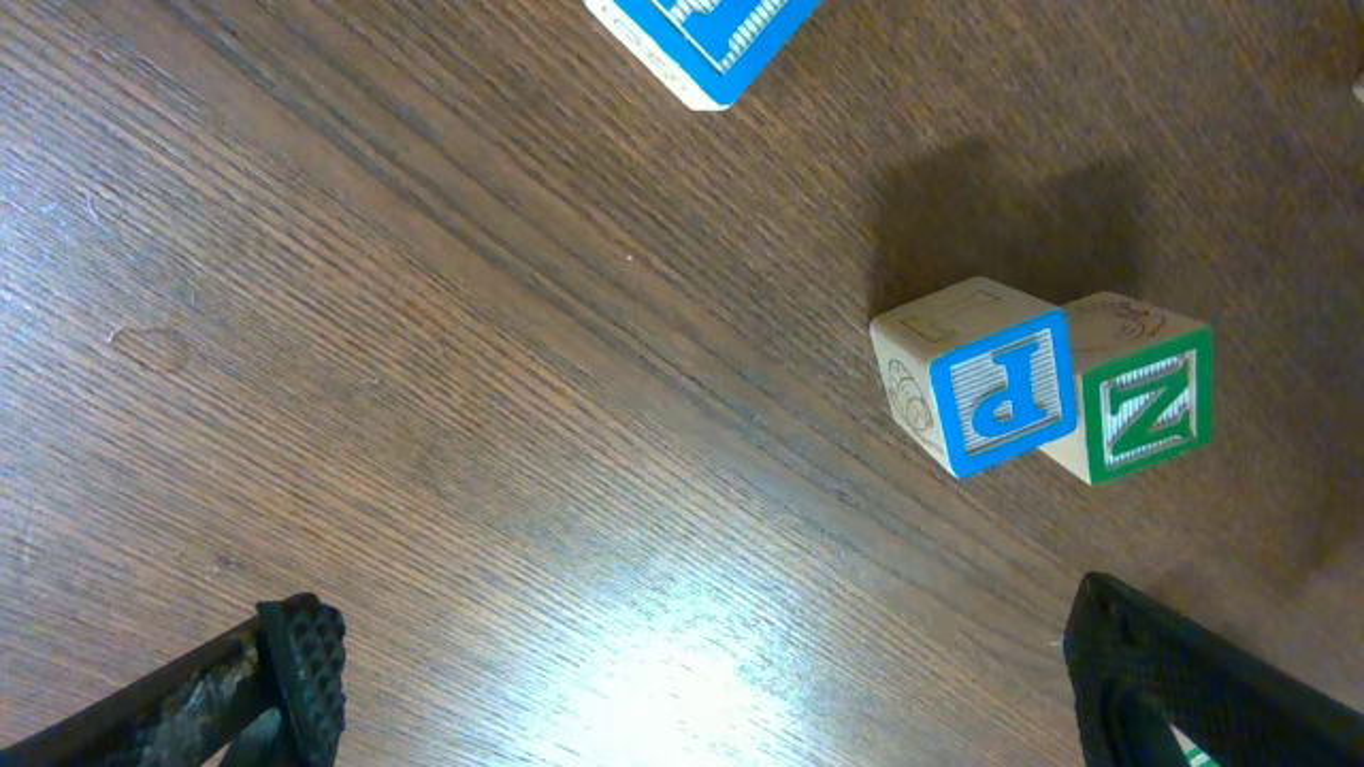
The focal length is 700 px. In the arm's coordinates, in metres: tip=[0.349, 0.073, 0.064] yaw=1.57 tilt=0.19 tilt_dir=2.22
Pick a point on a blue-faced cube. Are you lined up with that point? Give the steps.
Blue-faced cube: at (972, 344)
Where the gripper would land: (632, 422)
Error right in the picture: about 0.065 m
Error up in the picture: about 0.026 m
Picture right, in the arm's axes = (cos(yaw), sin(yaw)) = (cos(1.57), sin(1.57)) = (0.001, 1.000)
Picture up, in the arm's axes = (-sin(yaw), cos(yaw)) = (-1.000, 0.001)
Move = error right * picture right + error up * picture up = 0.065 * (0.001, 1.000) + 0.026 * (-1.000, 0.001) = (-0.026, 0.065) m
Target = tip + move = (0.349, 0.073) + (-0.026, 0.065) = (0.323, 0.138) m
Distance to move = sqrt((-0.026)^2 + 0.065^2) = 0.070 m
Lined up (within 0.02 m)? 0.070 >= 0.02, so no
